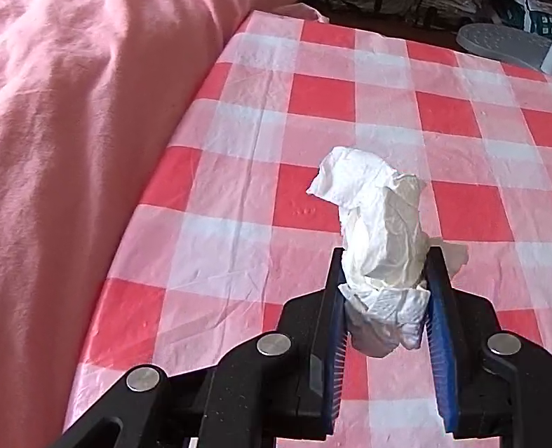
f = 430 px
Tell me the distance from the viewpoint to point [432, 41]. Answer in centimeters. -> Approximately 123.0 centimeters.
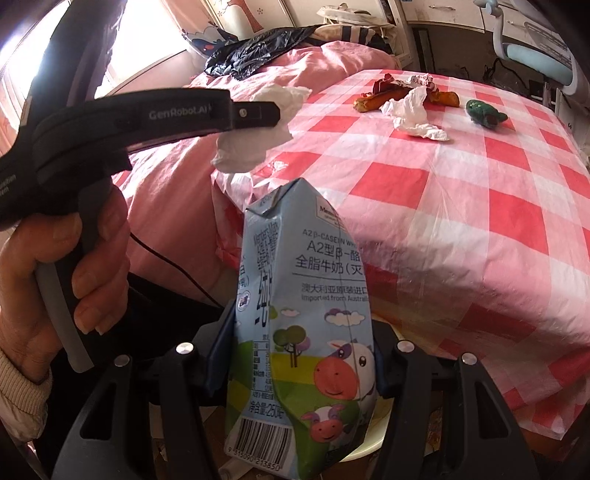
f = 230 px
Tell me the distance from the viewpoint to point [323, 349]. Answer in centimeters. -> Approximately 7.3 centimeters.
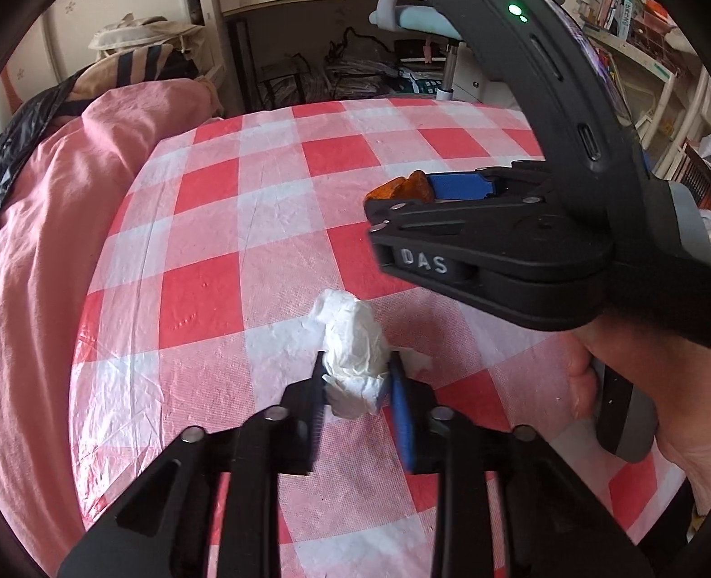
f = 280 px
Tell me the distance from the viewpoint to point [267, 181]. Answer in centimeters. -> Approximately 19.1 centimeters.
